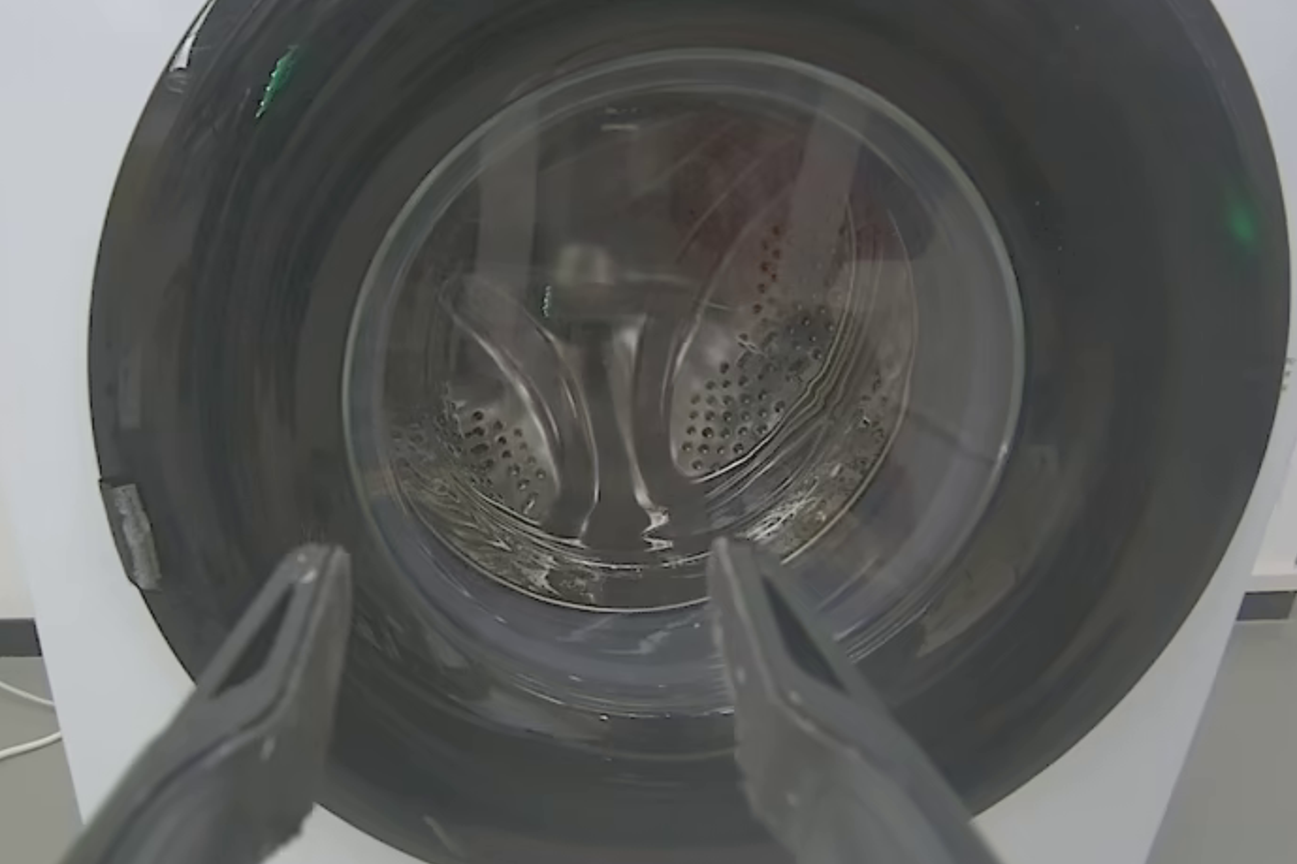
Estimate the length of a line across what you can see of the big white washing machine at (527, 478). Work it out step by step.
Actual span ≈ 55.8 cm
Opposite edges: (6, 478), (1273, 478)
Span in the image = 1273 − 6 = 1267 px
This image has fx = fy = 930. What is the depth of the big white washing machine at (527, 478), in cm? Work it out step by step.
Depth = focal length × actual span / span in the image = 930 × 55.8 / 1267 = 41.0 cm
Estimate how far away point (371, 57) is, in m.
0.331
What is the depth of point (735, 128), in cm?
38.6
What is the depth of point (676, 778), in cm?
47.2
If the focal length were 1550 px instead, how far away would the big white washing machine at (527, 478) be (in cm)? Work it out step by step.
Depth = focal length × actual span / span in the image = 1550 × 55.8 / 1267 = 68.3 cm
